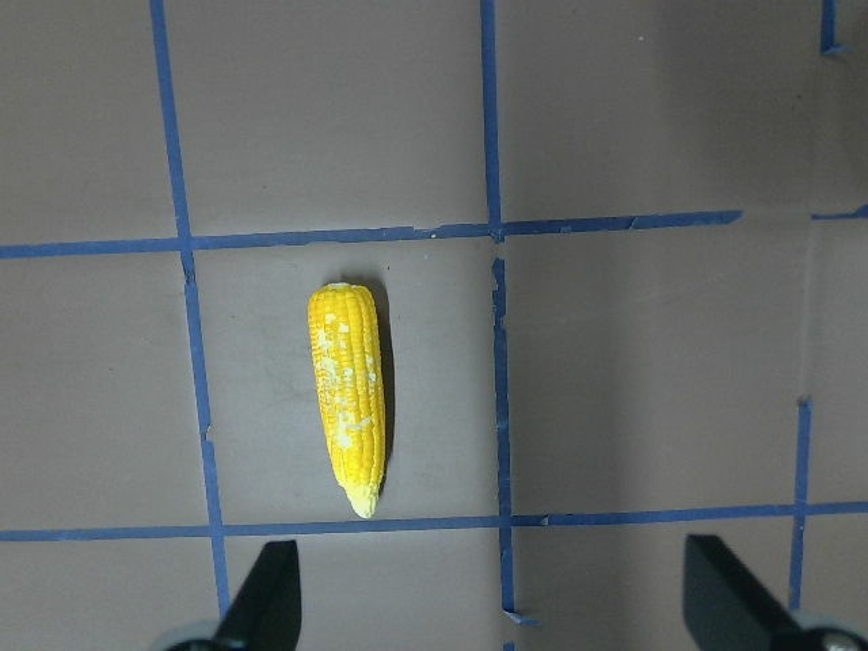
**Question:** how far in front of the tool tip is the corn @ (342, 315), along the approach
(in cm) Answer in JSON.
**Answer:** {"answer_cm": 28.9}

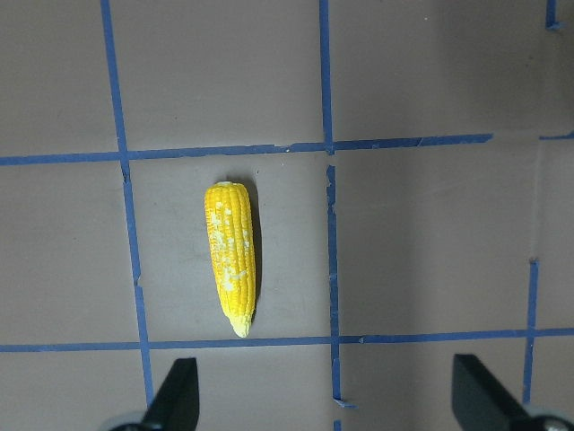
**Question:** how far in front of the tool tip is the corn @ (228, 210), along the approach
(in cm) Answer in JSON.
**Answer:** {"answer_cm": 28.8}

